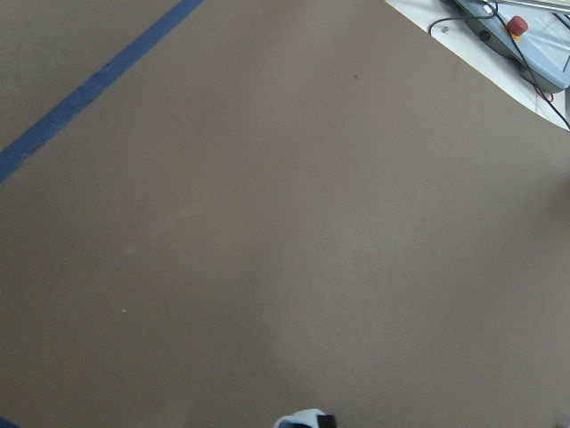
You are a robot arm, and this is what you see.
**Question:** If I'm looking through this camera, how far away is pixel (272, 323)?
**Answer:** 202mm.

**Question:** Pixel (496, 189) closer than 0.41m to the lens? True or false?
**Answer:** True.

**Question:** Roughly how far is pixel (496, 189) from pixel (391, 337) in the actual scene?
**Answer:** 168mm.

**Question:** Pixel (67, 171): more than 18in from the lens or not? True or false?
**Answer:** False.

